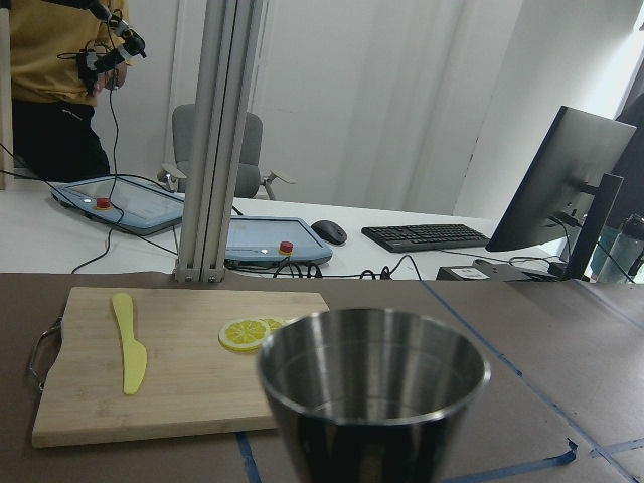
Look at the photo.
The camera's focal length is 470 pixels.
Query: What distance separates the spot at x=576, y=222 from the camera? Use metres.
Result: Roughly 1.121 metres
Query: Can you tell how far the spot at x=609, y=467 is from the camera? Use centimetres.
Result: Roughly 50.2 centimetres
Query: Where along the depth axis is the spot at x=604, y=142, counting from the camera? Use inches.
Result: Roughly 40.9 inches
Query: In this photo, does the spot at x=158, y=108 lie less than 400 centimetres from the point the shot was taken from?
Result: Yes
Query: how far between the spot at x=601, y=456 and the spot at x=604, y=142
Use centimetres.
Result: Roughly 76.6 centimetres
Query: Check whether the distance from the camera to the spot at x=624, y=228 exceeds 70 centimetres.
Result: Yes
